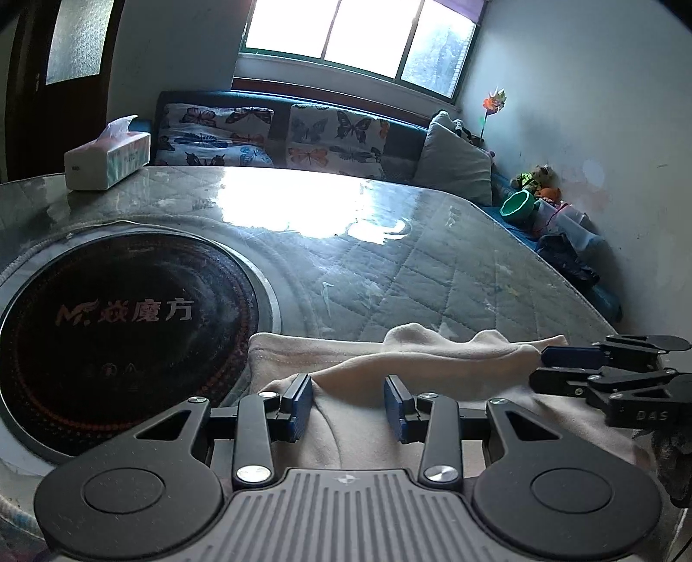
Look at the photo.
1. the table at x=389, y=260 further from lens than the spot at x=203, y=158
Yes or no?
No.
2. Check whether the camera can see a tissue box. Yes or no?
Yes.
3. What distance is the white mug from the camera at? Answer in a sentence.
There isn't a white mug in this view.
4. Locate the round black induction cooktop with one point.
x=117, y=329
